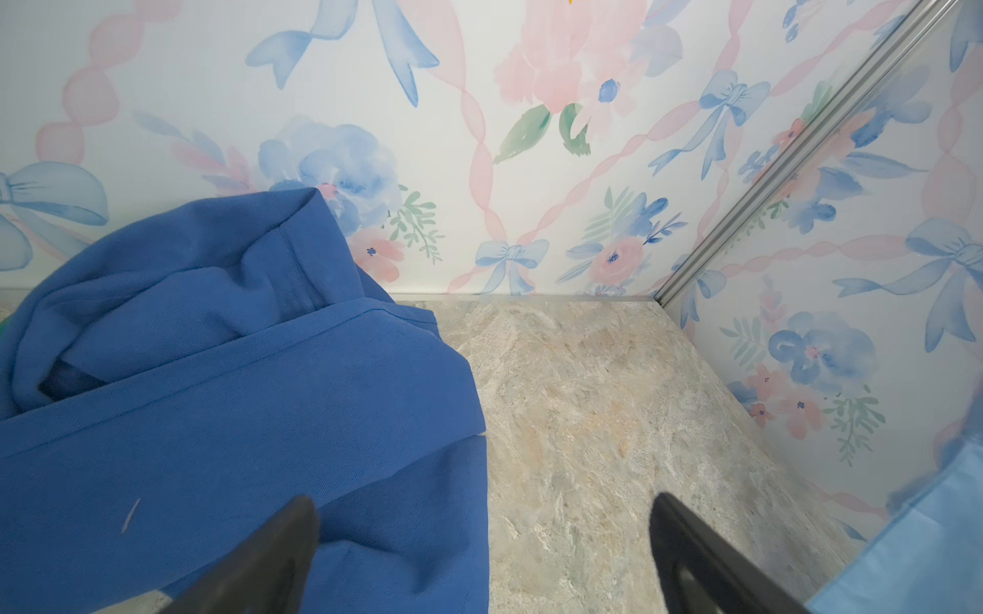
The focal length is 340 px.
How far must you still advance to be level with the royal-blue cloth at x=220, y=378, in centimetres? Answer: 16.3 centimetres
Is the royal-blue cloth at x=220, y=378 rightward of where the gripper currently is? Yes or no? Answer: no
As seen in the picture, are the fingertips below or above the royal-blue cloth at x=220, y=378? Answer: below
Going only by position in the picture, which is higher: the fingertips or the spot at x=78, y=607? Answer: the fingertips
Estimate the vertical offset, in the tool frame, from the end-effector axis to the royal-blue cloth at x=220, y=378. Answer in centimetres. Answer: 7.6 centimetres down
